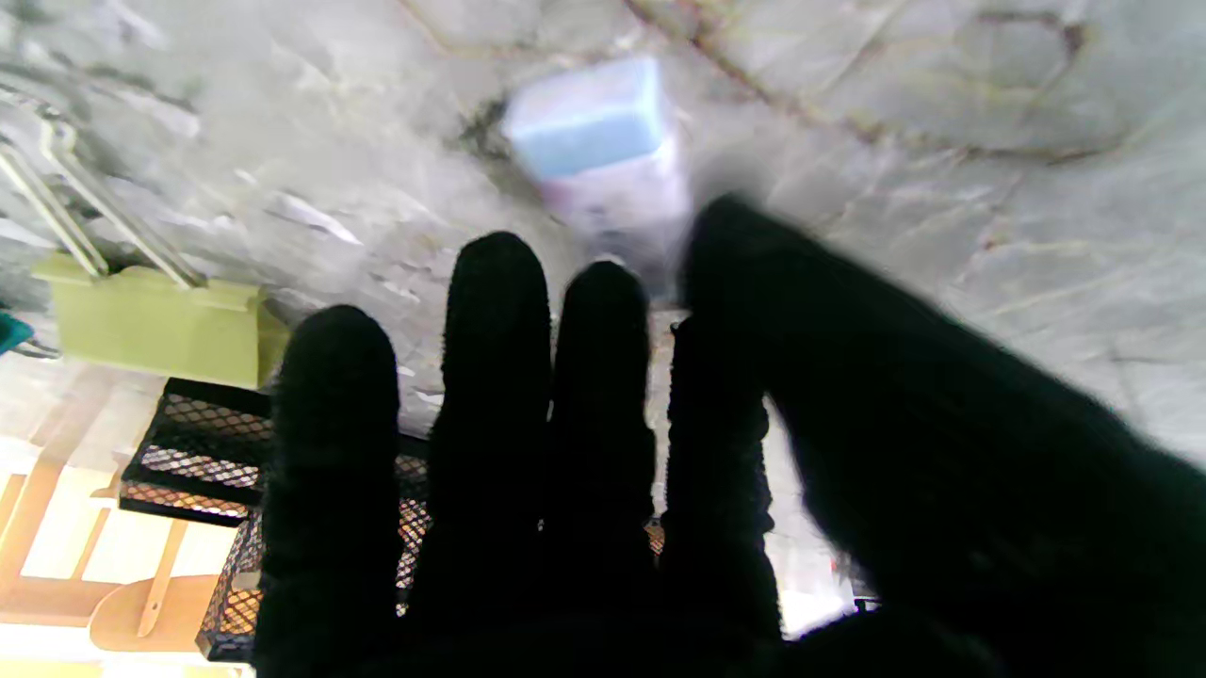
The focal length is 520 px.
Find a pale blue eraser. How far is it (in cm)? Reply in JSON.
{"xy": [584, 123], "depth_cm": 7.3}
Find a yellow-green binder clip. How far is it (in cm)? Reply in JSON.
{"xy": [173, 323], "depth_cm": 12.8}
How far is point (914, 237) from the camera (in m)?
0.096
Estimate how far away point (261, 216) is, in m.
0.106
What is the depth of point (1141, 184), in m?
0.081
